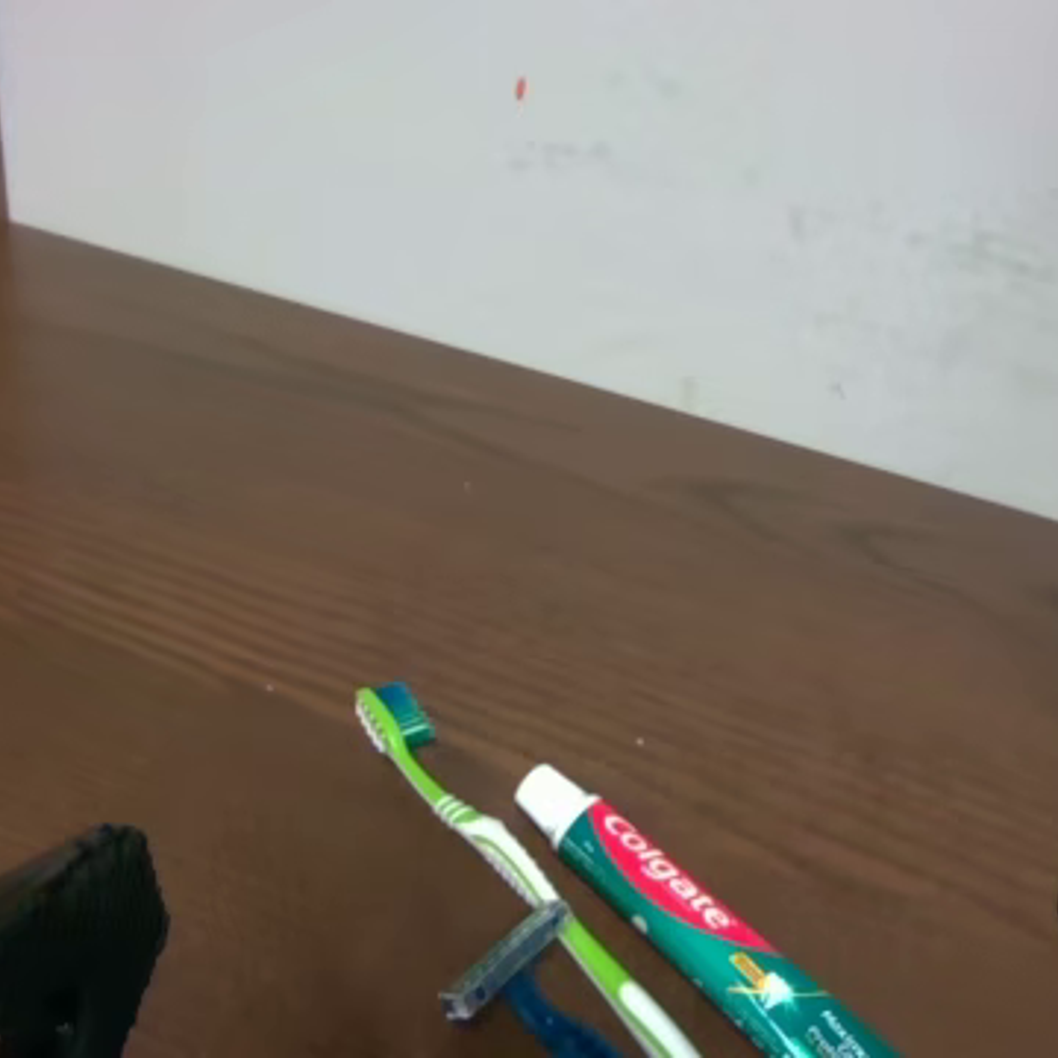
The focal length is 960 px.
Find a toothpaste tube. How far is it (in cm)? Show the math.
Position in the image: (747, 983)
Edge pixels: (674, 959), (722, 903)
Apparent span = √((722 − 674)² + (959 − 903)²) = 74 px
Physical span ≈ 2.1 cm
Distance from the camera = focal length × physical span / apparent span = 960 × 2.1 / 74 = 27.2 cm
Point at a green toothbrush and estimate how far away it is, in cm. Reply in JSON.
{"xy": [395, 721], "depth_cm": 32.7}
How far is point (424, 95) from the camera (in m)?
0.57
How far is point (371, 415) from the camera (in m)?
0.54
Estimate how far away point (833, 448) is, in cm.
61.5
